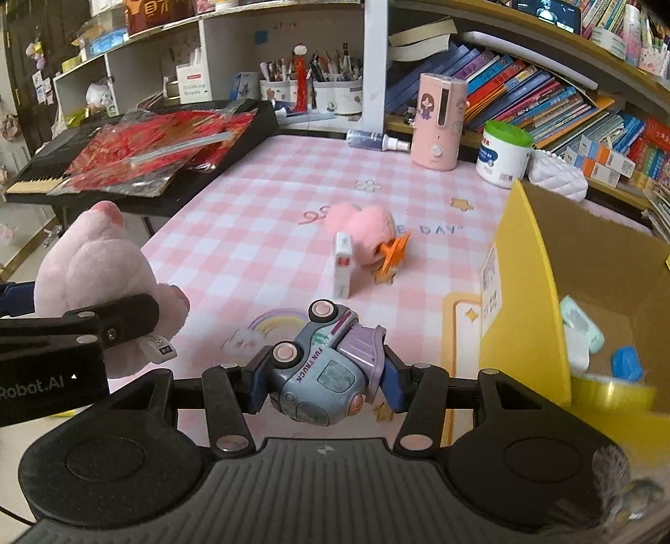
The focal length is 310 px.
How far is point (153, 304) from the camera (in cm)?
13.8
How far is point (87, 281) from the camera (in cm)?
10.8
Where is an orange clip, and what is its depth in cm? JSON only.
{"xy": [391, 255], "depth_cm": 29.2}
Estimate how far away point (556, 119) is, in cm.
47.1
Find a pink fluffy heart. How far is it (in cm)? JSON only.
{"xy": [359, 221], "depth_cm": 29.8}
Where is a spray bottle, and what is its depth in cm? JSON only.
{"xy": [377, 139], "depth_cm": 54.0}
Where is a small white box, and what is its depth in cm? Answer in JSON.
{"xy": [342, 265], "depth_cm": 26.8}
